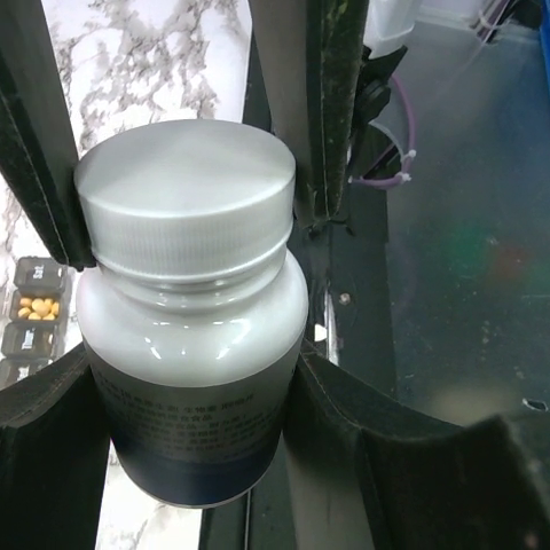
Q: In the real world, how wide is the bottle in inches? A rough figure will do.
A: about 2 in
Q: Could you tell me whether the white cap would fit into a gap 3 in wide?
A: yep
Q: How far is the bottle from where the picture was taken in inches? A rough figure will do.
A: about 3 in
